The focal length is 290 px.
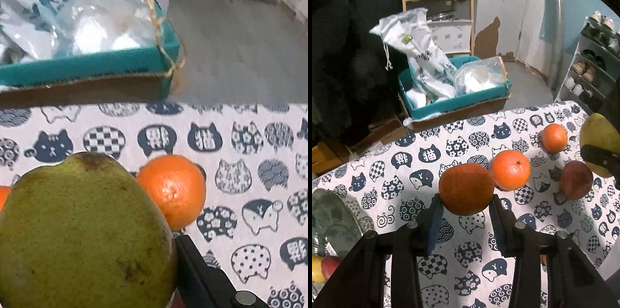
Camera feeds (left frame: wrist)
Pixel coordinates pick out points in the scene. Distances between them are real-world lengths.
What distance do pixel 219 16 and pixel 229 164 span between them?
4.000 feet

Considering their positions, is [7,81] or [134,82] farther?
[134,82]

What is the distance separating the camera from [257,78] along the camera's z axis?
102.5 centimetres

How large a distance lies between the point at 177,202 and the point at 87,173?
144 mm

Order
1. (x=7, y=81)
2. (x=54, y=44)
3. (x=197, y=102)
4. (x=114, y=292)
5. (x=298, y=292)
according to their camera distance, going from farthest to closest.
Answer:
(x=197, y=102) > (x=54, y=44) > (x=7, y=81) > (x=298, y=292) > (x=114, y=292)

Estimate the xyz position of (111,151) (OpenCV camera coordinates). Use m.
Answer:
(-0.042, -0.003, 0.284)

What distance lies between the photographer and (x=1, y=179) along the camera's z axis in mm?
254

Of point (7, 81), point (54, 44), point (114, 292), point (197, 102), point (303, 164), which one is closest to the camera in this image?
point (114, 292)

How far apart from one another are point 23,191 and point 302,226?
0.28 metres

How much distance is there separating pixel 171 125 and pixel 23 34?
0.994ft

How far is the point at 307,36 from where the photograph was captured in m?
1.34

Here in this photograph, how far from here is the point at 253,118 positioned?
320mm

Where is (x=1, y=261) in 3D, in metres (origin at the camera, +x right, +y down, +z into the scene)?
(-0.045, 0.033, 0.075)

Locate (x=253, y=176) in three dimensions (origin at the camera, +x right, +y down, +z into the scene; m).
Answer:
(0.107, 0.022, 0.297)

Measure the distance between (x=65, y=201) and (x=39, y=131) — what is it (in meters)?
0.22

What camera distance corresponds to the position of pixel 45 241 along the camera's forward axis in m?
0.07

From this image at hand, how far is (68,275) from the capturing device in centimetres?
7.0

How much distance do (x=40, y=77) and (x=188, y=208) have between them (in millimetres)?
301

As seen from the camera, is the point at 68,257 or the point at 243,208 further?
the point at 243,208

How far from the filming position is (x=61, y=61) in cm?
38.8

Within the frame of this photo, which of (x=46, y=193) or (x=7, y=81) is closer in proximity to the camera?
(x=46, y=193)

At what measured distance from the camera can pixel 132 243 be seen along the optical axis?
79mm

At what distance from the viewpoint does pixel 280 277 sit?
24.2cm
